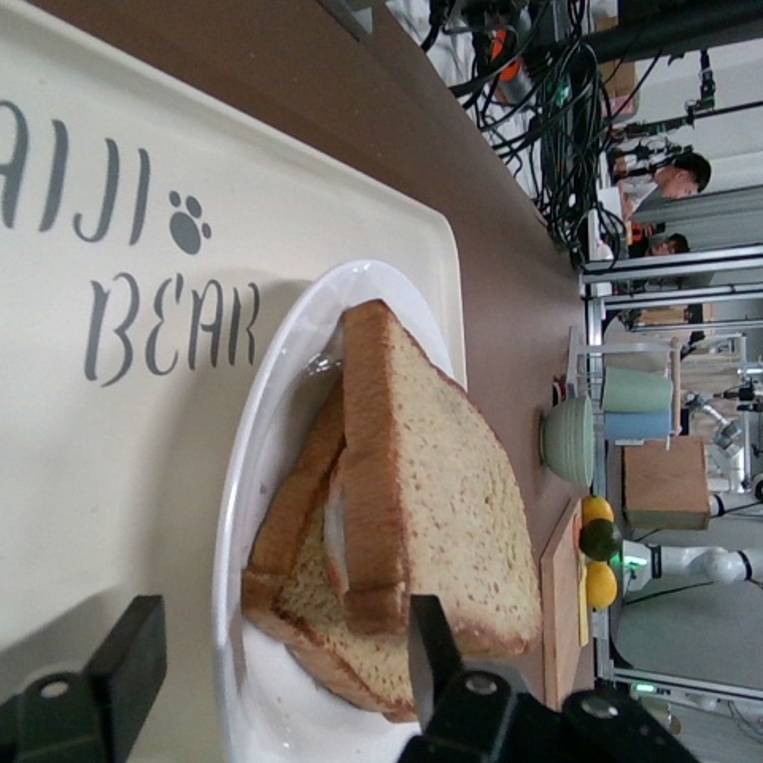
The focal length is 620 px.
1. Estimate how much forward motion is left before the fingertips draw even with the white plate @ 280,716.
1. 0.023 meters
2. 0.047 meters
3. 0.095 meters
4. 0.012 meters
2.
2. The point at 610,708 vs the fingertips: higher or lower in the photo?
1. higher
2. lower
2.
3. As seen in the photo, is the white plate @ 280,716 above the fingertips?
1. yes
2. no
2.
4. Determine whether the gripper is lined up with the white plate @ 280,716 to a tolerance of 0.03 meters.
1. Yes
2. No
2.
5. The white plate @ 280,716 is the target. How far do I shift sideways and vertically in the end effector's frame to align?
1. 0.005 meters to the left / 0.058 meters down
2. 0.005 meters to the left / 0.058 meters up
1.
